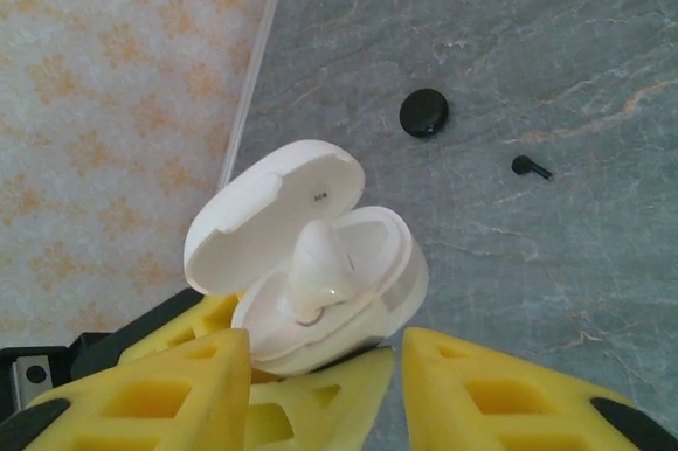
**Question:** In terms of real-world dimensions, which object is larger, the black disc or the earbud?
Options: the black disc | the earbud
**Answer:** the black disc

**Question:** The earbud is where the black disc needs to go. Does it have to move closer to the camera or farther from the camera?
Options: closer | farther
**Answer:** closer

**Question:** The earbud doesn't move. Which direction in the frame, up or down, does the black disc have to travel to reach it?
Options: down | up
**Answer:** down

